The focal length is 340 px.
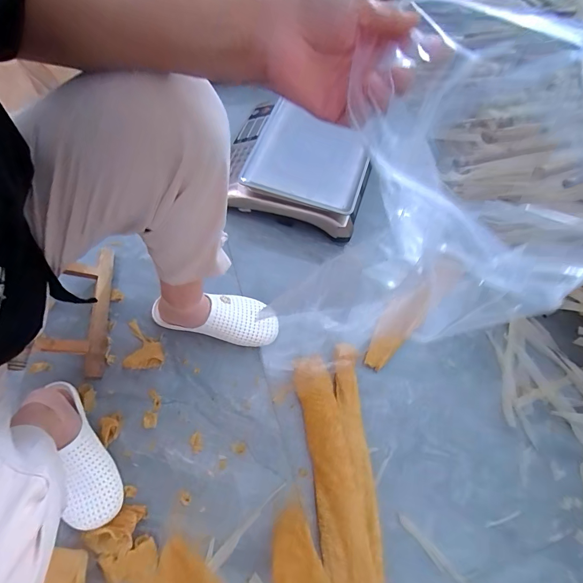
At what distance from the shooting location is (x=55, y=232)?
1.215ft

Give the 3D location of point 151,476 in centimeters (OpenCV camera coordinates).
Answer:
(-23.2, 30.6, 55.4)

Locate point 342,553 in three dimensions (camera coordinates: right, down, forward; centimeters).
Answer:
(7.5, 38.9, 50.8)

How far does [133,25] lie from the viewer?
0.256 meters

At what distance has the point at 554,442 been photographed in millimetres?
600

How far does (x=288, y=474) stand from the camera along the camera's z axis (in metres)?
0.564

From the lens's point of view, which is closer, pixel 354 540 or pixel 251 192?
pixel 354 540

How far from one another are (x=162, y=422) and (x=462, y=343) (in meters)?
0.551

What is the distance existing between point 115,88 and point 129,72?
0.69 inches

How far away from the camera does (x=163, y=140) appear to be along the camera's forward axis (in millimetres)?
295

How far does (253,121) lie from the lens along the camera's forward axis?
835 millimetres

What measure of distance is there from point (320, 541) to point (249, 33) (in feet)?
2.073

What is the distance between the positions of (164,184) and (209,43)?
13.1cm

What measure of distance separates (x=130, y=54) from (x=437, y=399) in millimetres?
648

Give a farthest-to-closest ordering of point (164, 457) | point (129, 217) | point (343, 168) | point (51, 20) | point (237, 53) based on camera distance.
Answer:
point (343, 168) > point (164, 457) > point (129, 217) > point (51, 20) > point (237, 53)

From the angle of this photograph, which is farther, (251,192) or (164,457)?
(251,192)

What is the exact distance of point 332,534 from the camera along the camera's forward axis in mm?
518

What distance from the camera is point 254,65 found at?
0.235 m

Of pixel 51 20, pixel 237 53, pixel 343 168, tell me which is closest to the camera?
pixel 237 53

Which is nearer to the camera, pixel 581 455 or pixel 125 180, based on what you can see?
pixel 125 180

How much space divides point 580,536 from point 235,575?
54.5cm

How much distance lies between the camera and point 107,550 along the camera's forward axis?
1.630 feet

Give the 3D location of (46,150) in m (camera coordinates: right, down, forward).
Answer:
(-0.227, -0.130, 0.305)
